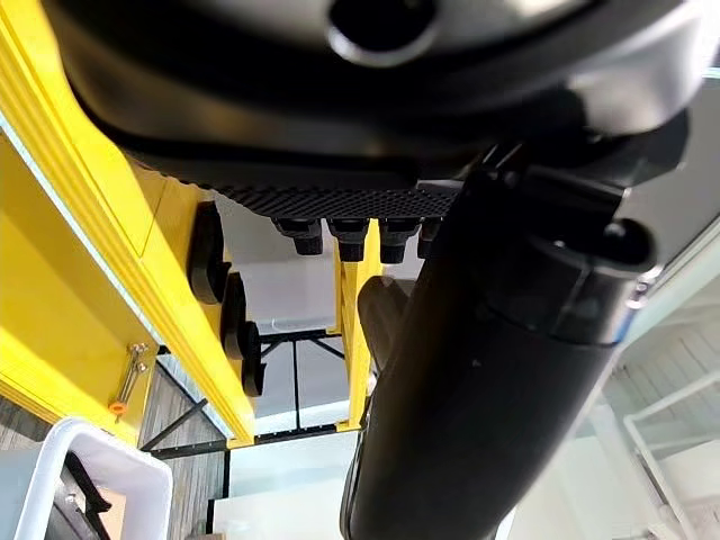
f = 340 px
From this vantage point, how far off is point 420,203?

3.3 inches

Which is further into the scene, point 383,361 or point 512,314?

Point 383,361

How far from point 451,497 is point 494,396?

1.1 inches

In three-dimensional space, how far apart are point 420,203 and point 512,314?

1.4 inches

